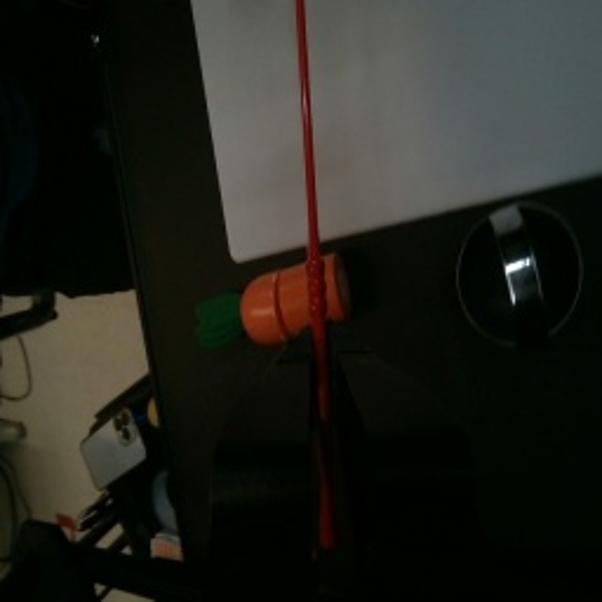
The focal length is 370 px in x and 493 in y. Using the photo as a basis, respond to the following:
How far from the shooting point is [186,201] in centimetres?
30.8

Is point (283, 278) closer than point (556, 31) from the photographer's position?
No

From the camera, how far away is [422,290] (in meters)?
0.235

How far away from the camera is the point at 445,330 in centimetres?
23.3

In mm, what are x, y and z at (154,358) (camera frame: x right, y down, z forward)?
(-146, 41, 357)

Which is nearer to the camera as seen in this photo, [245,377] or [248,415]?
[248,415]

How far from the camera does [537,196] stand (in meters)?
0.198

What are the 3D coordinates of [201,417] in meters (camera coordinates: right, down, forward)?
(-0.096, 0.081, 0.343)

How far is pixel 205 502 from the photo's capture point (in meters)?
0.359

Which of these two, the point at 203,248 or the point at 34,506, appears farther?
the point at 34,506

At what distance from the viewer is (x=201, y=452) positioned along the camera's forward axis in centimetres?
35.1

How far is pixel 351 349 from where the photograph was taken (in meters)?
0.116

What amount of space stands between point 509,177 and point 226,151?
0.191 m

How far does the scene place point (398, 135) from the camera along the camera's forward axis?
221mm

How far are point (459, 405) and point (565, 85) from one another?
145mm

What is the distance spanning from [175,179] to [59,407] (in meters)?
1.627

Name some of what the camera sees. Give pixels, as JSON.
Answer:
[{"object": "red knife", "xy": [318, 295]}]

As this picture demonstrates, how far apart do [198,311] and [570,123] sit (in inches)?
10.15
